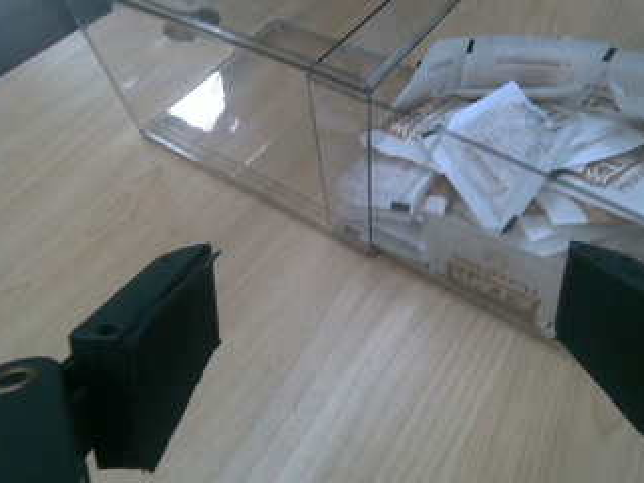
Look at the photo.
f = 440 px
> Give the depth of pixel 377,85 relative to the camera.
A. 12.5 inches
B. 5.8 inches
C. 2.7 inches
B
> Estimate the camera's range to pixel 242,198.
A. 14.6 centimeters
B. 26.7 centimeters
B
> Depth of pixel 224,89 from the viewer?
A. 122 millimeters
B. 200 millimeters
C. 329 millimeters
B
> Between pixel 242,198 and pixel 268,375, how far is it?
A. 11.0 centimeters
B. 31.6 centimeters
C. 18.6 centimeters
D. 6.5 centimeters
A
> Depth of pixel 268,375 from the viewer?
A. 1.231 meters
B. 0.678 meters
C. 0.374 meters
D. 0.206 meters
D
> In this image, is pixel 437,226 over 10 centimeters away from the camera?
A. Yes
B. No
A
